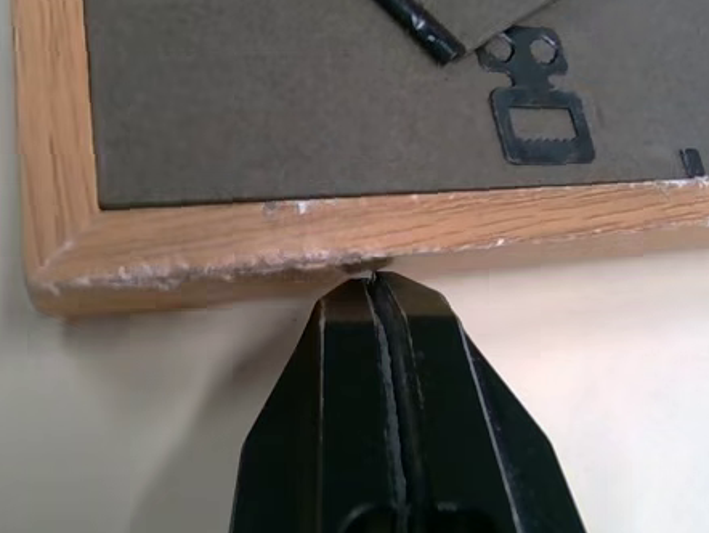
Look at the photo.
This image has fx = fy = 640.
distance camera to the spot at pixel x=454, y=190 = 103 millimetres
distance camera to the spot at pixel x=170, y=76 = 90 millimetres
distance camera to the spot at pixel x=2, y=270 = 96 millimetres
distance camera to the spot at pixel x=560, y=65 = 124 millimetres
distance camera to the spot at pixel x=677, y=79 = 138 millimetres
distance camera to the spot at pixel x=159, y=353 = 100 millimetres
